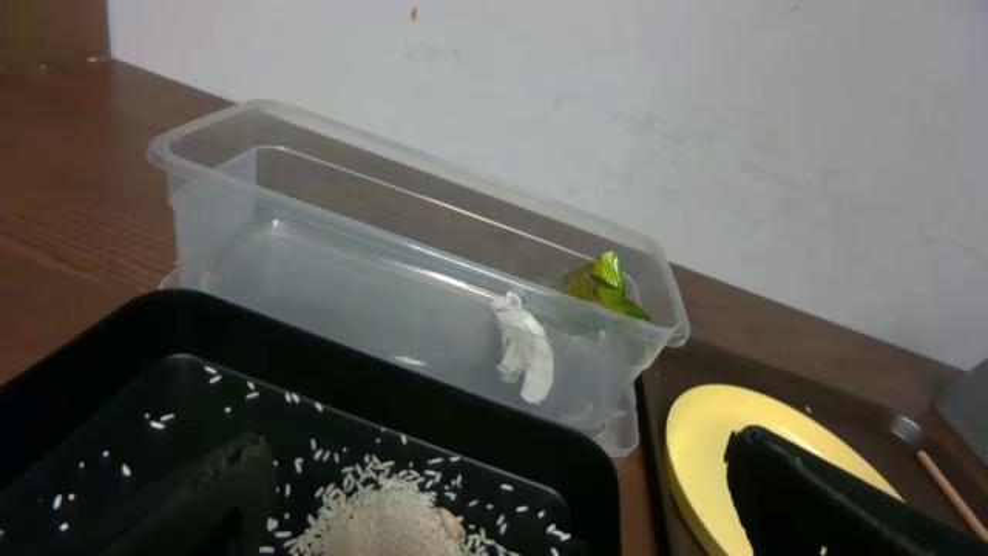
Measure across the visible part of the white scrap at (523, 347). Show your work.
Real size ≈ 2.6 cm
Edge pixels: (503, 349), (548, 345)
Size in pixels = √((548 - 503)² + (349 - 345)²) = 45 px
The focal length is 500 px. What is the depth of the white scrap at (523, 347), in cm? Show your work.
Distance from the camera = focal length · real size / size in pixels = 500 · 2.6 / 45 = 28.9 cm
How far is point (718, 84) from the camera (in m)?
0.514
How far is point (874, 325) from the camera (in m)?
0.622
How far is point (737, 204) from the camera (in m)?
0.571
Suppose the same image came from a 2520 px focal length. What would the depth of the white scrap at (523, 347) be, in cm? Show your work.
Distance from the camera = focal length · real size / size in pixels = 2520 · 2.6 / 45 = 145.6 cm
